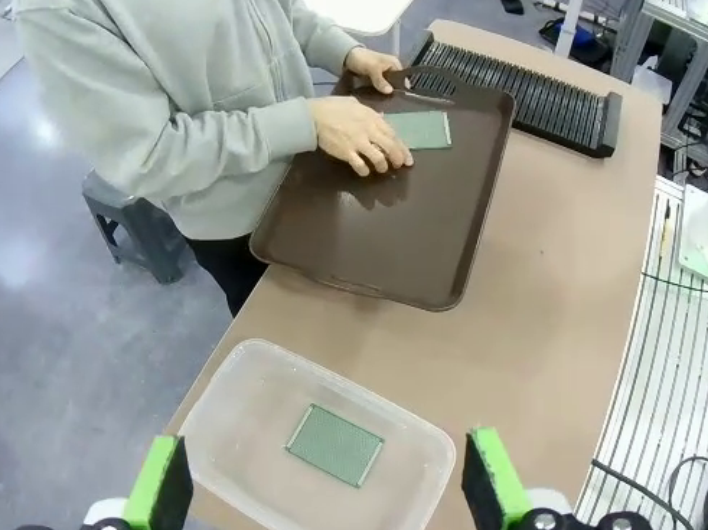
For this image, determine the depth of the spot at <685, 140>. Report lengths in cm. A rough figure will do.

roughly 196cm

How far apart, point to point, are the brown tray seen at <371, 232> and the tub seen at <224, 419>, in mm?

roughly 336mm

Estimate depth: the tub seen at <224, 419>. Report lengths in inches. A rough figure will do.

roughly 28in

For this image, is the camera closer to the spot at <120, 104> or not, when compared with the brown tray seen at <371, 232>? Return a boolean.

true

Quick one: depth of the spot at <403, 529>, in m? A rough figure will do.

roughly 0.63m

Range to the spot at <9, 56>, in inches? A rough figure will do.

roughly 107in

